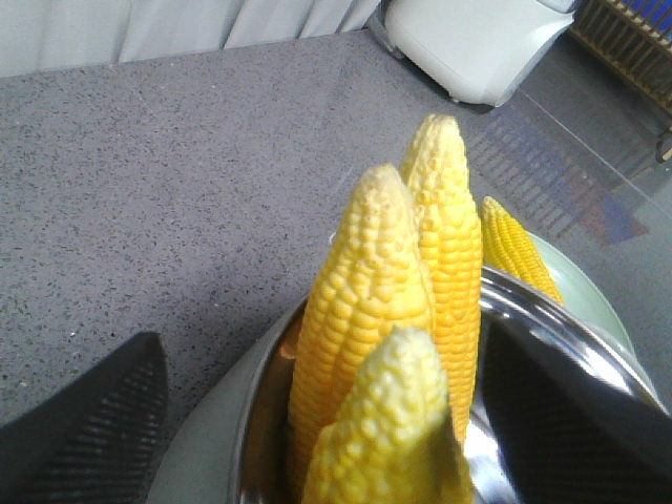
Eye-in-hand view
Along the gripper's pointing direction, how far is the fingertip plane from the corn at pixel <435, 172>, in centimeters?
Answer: roughly 6.9 centimeters
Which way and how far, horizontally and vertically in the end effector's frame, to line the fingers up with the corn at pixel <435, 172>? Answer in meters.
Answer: right by 0.039 meters and up by 0.026 meters
